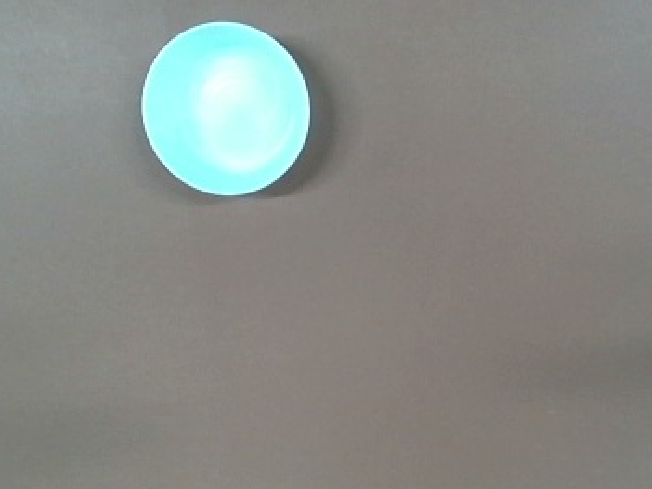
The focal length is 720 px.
1. Looking at this photo, what's the depth of pixel (112, 326)?
Around 600 mm
2. Looking at this photo, what's the depth of pixel (285, 354)?
Around 593 mm
3. Looking at this photo, what's the depth of the blue bowl seen at (227, 110)?
Around 555 mm
4. Looking at this photo, what's the depth of pixel (346, 49)?
Around 546 mm
